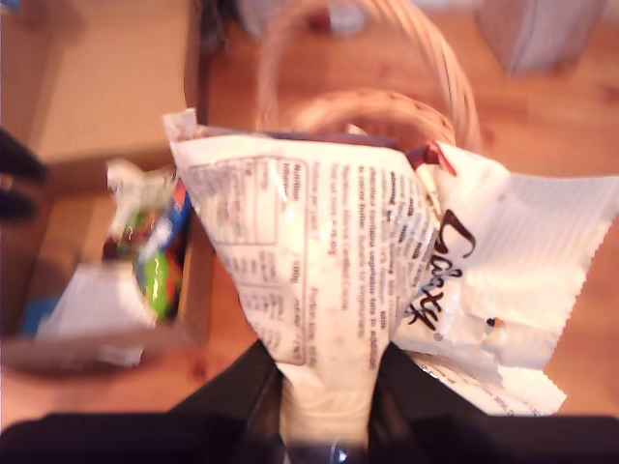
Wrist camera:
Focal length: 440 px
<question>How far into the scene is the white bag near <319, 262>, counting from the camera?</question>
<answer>Approximately 0.088m</answer>
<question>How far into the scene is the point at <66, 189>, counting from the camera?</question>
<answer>Approximately 0.504m</answer>
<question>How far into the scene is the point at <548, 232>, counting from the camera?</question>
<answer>Approximately 0.101m</answer>
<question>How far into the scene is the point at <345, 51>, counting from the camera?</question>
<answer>Approximately 0.614m</answer>
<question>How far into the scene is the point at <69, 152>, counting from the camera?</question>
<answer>Approximately 0.464m</answer>
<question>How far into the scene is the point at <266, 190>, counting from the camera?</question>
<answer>Approximately 0.088m</answer>
